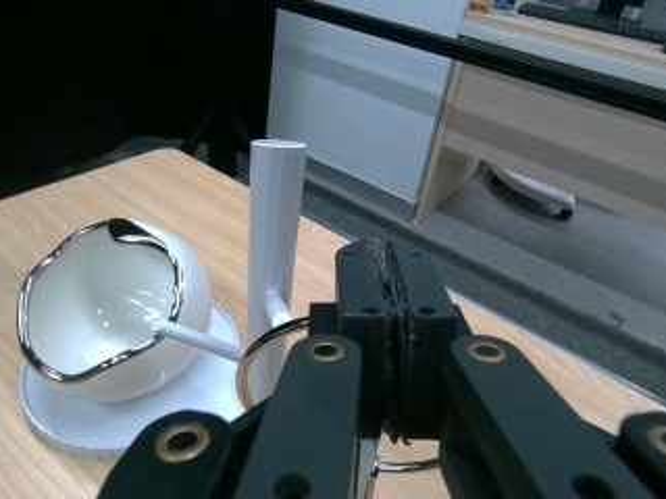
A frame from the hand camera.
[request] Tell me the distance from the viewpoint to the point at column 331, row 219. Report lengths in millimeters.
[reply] 1680 mm
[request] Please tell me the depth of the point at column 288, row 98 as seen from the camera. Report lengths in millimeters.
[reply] 1825 mm
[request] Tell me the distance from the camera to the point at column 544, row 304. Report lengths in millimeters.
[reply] 1441 mm
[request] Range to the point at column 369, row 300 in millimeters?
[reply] 85 mm
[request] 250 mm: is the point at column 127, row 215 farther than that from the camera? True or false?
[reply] true
